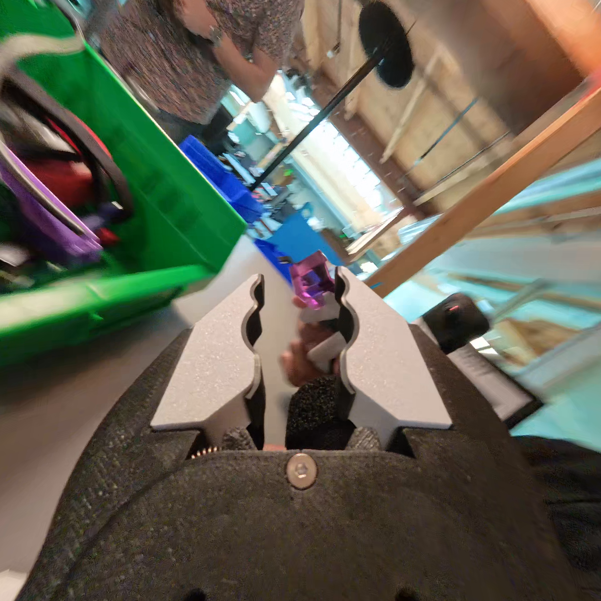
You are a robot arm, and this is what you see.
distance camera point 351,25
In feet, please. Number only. 12.4
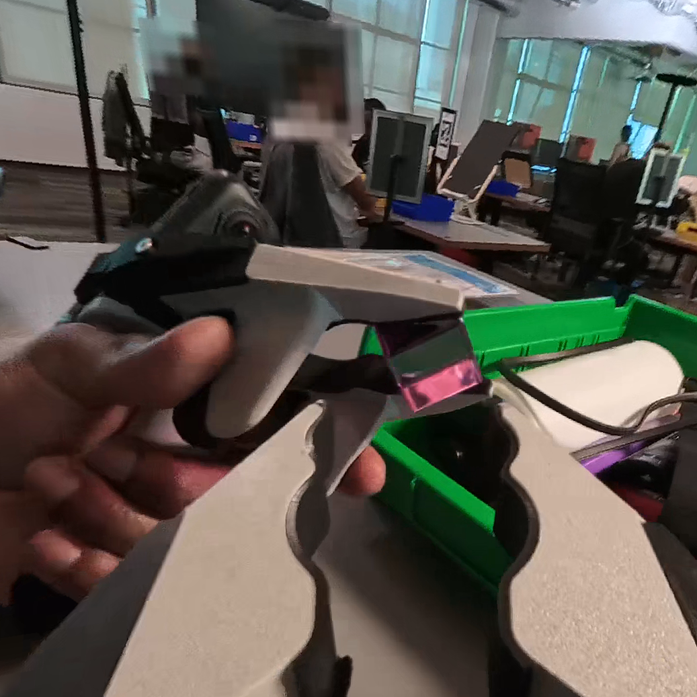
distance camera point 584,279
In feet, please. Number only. 14.1
